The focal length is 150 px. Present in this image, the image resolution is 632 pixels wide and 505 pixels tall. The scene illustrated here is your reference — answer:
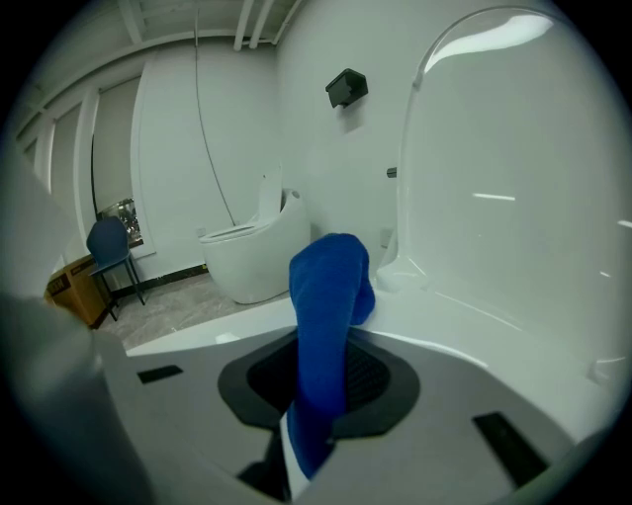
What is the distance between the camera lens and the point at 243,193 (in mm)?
1330

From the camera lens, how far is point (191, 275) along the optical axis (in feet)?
4.072

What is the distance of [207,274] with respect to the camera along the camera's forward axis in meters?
1.275

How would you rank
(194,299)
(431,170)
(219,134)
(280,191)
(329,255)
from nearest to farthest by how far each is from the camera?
(329,255) → (431,170) → (280,191) → (194,299) → (219,134)

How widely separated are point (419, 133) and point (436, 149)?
0.115 feet

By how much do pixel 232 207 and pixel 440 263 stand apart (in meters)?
1.585

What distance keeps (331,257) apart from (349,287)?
0.020m

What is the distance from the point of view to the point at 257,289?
0.789 metres

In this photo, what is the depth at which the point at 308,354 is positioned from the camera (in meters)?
0.074

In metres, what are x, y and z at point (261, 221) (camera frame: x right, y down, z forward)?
(-0.332, -0.187, 0.874)

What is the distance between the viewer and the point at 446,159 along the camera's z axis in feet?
0.404

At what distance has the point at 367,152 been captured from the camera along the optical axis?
1.845ft

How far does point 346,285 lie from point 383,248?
0.628 m

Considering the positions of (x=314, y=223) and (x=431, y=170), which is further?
(x=314, y=223)

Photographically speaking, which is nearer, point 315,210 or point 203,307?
point 203,307

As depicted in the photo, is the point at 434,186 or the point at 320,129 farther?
the point at 320,129

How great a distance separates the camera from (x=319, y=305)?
7.8 centimetres

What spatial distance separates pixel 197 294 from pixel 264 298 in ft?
2.017

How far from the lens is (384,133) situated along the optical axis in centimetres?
46.1

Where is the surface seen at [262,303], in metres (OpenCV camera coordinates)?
(-0.315, 0.302, 0.825)

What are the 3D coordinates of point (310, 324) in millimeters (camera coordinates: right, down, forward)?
(-3, 39, 77)

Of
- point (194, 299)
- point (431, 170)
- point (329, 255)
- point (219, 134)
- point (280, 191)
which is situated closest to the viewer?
point (329, 255)

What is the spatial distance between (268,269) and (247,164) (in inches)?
44.79
